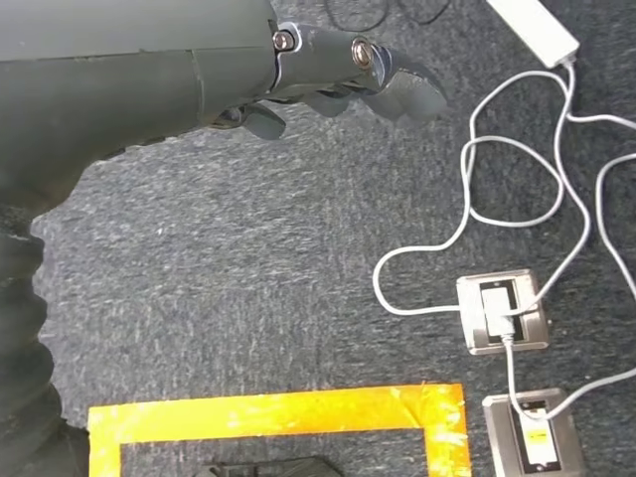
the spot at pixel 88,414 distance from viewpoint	66 cm
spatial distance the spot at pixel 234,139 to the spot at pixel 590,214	56 cm
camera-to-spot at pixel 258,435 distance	61 cm
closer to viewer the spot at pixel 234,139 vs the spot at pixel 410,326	the spot at pixel 410,326
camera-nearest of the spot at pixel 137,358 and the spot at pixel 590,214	the spot at pixel 590,214
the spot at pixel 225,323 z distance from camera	65 cm
